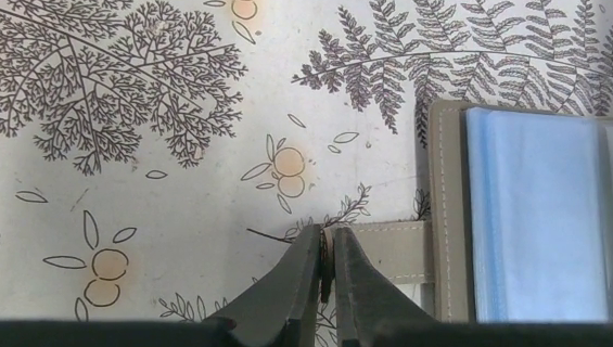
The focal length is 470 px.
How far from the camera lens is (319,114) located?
0.157 m

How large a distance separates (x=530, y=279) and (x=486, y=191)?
0.035m

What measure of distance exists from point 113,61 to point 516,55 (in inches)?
5.86

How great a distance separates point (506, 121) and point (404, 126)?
36mm

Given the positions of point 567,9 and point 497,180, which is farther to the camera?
point 567,9

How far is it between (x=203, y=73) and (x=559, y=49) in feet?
0.480

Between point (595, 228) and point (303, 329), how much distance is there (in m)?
0.144

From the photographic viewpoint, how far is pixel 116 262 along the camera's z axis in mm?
136

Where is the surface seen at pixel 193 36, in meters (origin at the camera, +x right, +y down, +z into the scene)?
(-0.035, -0.043, 0.148)

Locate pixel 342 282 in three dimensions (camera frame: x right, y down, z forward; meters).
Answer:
(0.008, 0.023, 0.099)

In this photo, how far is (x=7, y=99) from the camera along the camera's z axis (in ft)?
0.434

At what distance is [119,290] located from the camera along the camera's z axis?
0.443 ft

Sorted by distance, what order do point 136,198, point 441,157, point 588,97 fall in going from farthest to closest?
point 588,97, point 441,157, point 136,198

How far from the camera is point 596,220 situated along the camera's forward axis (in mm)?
170

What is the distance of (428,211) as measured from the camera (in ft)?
0.541

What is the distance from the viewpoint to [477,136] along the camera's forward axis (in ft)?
0.520

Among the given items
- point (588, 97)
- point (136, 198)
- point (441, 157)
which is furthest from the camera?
point (588, 97)

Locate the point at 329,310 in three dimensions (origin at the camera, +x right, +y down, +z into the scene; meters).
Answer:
(0.008, 0.044, 0.150)

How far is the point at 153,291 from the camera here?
137mm

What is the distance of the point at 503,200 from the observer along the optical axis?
15.9 cm

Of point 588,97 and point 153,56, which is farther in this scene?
point 588,97

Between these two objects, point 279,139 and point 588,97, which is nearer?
point 279,139
